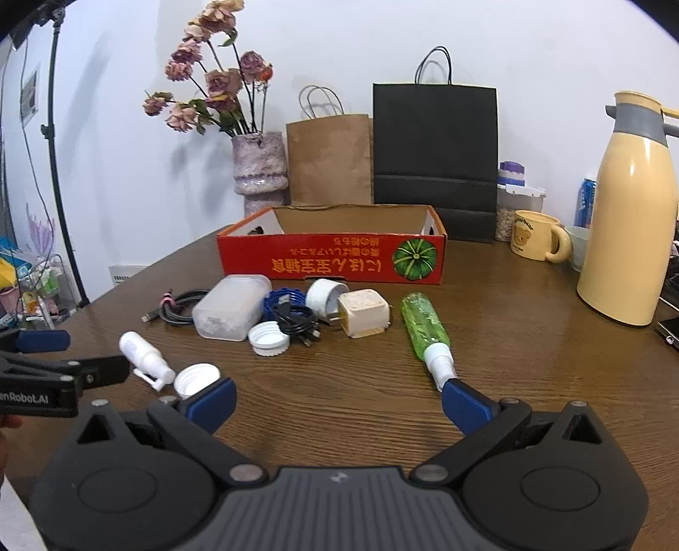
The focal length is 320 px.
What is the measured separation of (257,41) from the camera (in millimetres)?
586

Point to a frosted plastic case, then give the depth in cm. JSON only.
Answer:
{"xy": [231, 305], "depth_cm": 30.9}

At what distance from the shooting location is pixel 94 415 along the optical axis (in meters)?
0.064

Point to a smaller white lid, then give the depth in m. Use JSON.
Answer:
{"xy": [270, 337], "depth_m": 0.291}

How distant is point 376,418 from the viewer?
219mm

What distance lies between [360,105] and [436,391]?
2.169 feet

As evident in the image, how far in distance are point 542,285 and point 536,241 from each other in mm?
123

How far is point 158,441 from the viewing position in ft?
0.240

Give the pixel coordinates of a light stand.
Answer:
[54,169]

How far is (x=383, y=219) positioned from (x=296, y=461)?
1.661 ft

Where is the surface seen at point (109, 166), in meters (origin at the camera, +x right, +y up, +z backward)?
(-0.899, 0.543, -0.888)

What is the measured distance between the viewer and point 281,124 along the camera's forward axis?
2.270ft

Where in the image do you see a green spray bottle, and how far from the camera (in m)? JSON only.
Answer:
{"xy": [427, 326], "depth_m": 0.273}

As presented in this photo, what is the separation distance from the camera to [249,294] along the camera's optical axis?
0.325 metres

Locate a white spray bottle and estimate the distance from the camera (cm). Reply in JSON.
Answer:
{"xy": [147, 360], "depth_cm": 24.9}

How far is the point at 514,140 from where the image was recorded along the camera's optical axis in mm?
565

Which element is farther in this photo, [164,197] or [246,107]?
[164,197]

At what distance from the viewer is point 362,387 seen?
24.9 centimetres

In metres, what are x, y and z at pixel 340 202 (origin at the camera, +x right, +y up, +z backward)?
(-0.002, 0.231, -0.676)

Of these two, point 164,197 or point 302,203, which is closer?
point 302,203

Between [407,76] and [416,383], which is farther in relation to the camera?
[407,76]

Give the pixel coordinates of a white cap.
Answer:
[197,379]

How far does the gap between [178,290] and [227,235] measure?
115 millimetres
